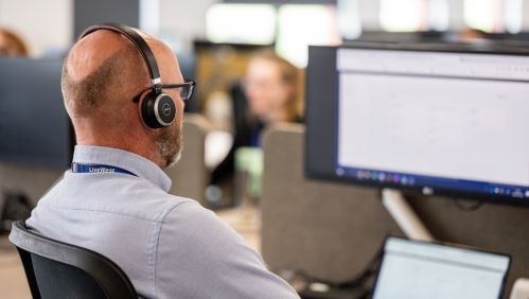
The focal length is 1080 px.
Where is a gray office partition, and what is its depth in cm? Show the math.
Location: (316, 215)
Opposite edges: (263, 140), (363, 268)
Span in the image = √((363 − 263)² + (268 − 140)²) = 162 px
True span ≈ 37.9 cm
Distance = focal length × true span ÷ span in the image = 1080 × 37.9 ÷ 162 = 252.7 cm
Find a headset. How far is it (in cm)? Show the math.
Location: (156, 99)
Opposite edges: (113, 22), (169, 124)
Span in the image = √((169 − 113)² + (124 − 22)²) = 116 px
True span ≈ 18.4 cm
Distance = focal length × true span ÷ span in the image = 1080 × 18.4 ÷ 116 = 171.3 cm
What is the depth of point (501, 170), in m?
2.077
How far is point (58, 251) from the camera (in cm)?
157.6
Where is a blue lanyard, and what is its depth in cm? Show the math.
Location: (98, 169)
Opposite edges: (72, 166), (136, 175)
Span in the image = √((136 − 72)² + (175 − 166)²) = 65 px
True span ≈ 10.4 cm
Distance = focal length × true span ÷ span in the image = 1080 × 10.4 ÷ 65 = 172.8 cm
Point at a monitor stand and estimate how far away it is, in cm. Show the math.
Location: (405, 215)
Opposite edges: (383, 189), (425, 241)
Span in the image = √((425 − 383)² + (241 − 189)²) = 67 px
True span ≈ 14.2 cm
Distance = focal length × true span ÷ span in the image = 1080 × 14.2 ÷ 67 = 228.9 cm
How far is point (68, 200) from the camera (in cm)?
172.3
